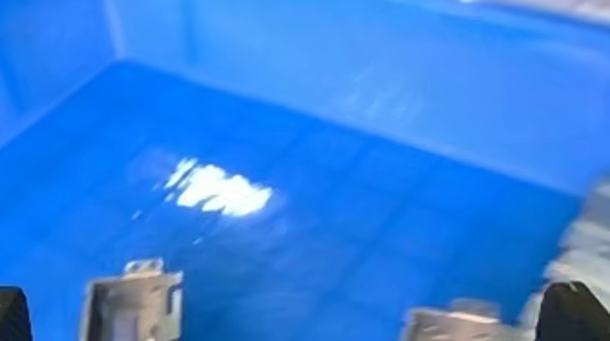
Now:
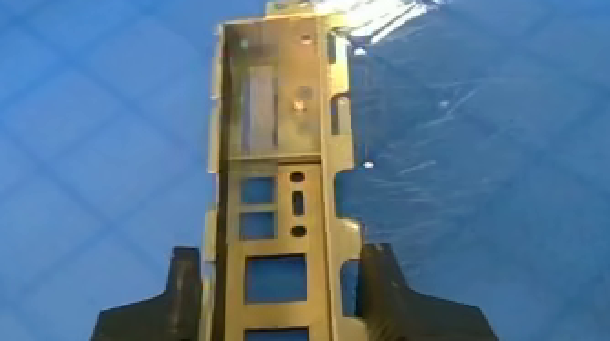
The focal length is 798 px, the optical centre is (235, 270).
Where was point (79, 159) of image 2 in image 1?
out of view
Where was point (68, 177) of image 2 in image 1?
out of view
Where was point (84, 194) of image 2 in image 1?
out of view
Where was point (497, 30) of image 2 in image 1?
[251, 255]
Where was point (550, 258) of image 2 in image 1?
out of view
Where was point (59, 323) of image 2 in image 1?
out of view
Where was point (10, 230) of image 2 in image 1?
out of view
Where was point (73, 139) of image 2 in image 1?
out of view
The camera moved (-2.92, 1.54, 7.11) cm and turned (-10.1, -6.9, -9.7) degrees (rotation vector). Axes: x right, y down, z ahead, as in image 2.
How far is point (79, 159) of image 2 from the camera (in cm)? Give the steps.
In image 1: out of view, so can't triangulate
Depth by eye ≈ 22.2 cm
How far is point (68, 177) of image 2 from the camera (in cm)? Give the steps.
In image 1: out of view, so can't triangulate
Depth by eye ≈ 21.8 cm
